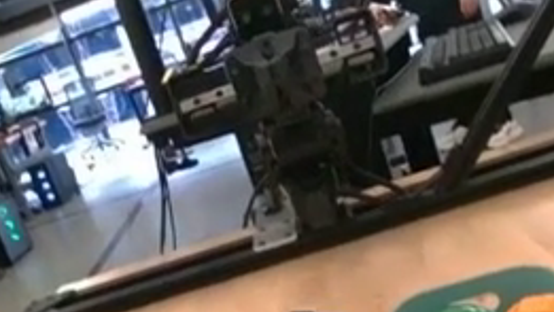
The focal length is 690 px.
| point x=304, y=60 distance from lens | 574 millimetres |
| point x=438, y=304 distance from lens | 424 millimetres |
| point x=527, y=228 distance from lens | 628 millimetres |
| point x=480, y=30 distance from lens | 1330 millimetres |
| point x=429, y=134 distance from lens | 1115 millimetres |
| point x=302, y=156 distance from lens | 742 millimetres |
